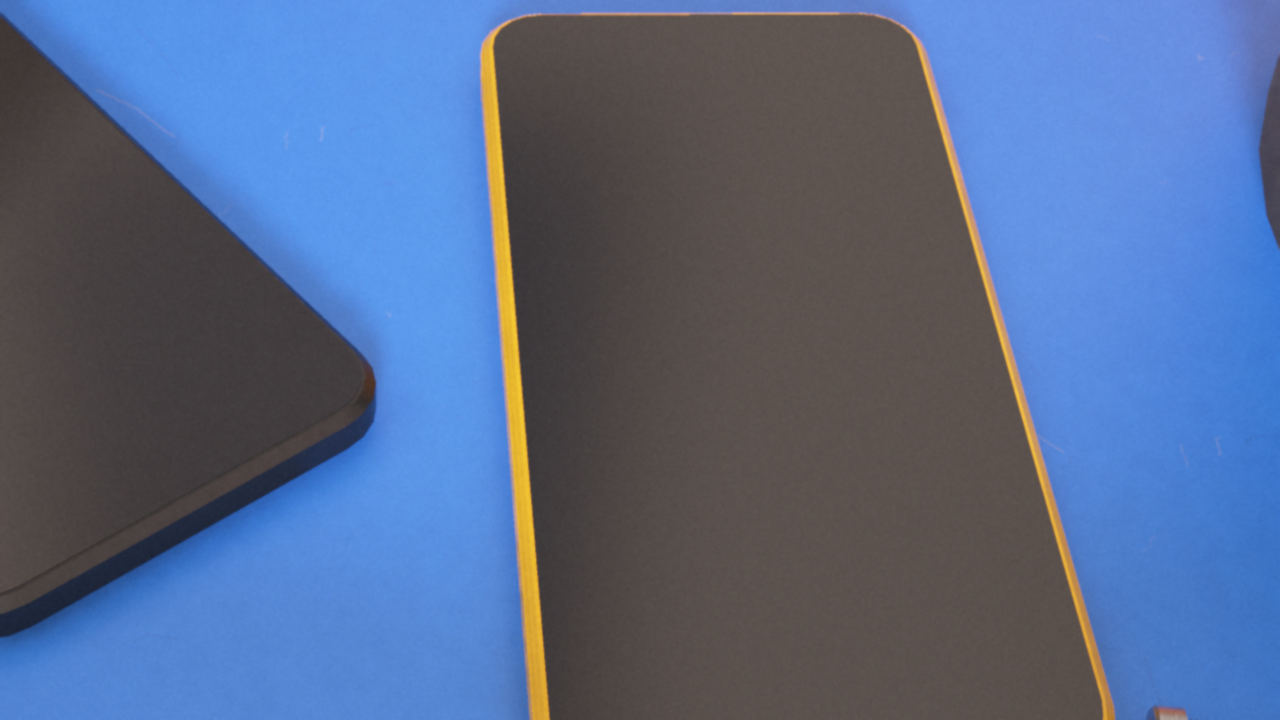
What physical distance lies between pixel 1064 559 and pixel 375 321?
11.1 centimetres

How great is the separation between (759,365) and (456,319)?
0.160ft

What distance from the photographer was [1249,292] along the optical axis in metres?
0.382

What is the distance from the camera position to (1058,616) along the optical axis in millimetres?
322

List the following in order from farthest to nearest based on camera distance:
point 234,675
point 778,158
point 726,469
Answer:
point 778,158, point 726,469, point 234,675

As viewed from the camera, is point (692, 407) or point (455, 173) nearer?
point (692, 407)

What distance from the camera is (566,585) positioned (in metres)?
0.319

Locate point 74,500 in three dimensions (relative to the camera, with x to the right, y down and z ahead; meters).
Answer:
(-0.078, 0.019, 0.324)

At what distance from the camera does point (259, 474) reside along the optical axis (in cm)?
33.1

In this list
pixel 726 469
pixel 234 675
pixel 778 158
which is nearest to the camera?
pixel 234 675

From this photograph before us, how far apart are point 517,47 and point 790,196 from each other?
5.6 centimetres

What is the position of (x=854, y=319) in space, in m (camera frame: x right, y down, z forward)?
(0.033, -0.006, 0.359)

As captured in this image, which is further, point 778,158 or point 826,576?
point 778,158

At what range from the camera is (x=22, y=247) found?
35.7 centimetres

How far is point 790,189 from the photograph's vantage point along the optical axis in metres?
0.379

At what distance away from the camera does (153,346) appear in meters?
0.345

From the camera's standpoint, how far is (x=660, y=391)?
13.61 inches

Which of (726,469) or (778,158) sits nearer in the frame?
(726,469)

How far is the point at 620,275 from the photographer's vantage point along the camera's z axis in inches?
14.26

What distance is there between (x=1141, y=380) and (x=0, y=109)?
7.32 inches

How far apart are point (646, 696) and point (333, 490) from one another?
6.0 cm

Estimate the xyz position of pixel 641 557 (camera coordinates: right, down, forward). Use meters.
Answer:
(0.000, 0.027, 0.324)

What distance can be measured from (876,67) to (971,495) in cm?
9.6
